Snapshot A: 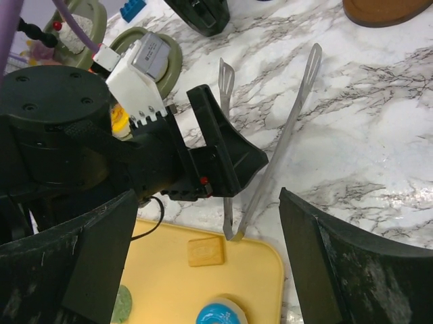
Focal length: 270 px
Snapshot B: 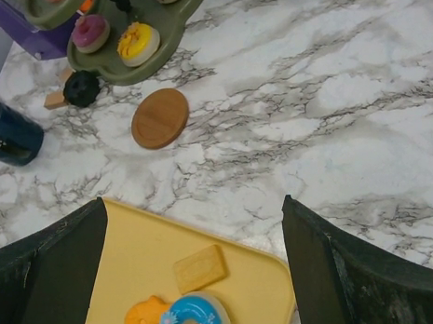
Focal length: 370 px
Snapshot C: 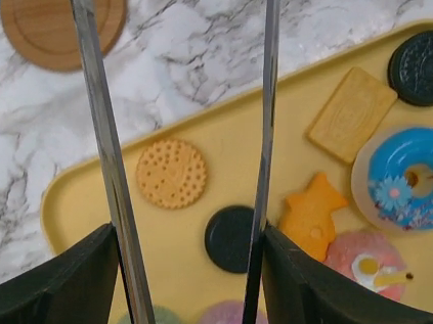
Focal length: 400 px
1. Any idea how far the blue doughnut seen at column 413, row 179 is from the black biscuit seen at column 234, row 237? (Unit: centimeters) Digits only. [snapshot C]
11.8
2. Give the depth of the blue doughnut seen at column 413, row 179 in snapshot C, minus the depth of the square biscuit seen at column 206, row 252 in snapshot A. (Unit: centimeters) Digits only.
-11.9
